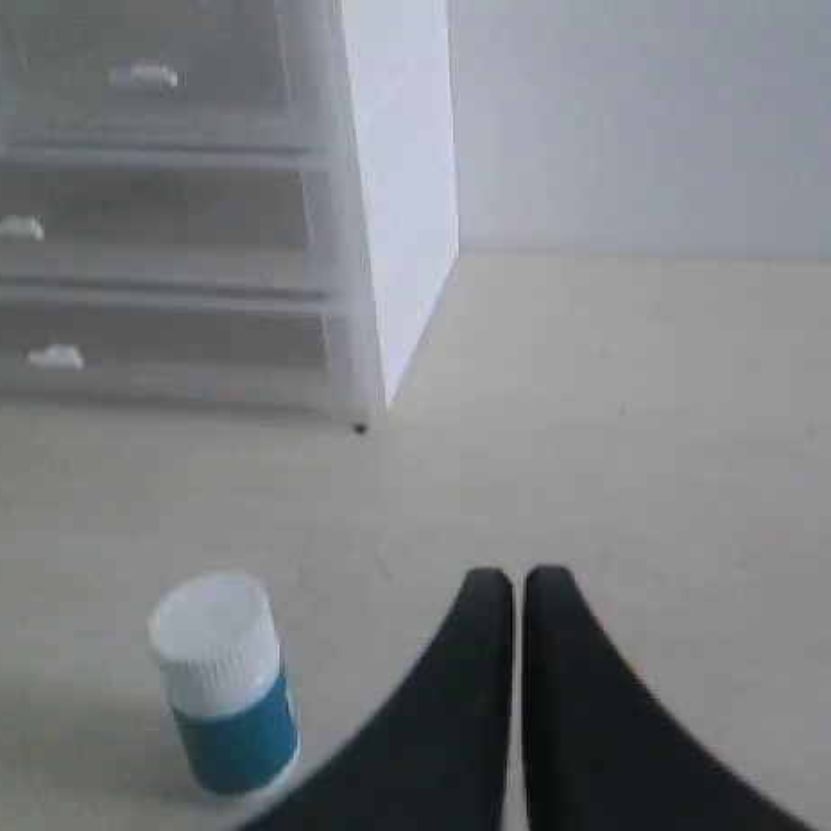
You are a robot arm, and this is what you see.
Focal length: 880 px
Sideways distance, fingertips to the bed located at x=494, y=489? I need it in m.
I don't see a bed.
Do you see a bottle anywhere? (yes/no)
yes
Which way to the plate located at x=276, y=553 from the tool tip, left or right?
This photo doesn't show any plate.
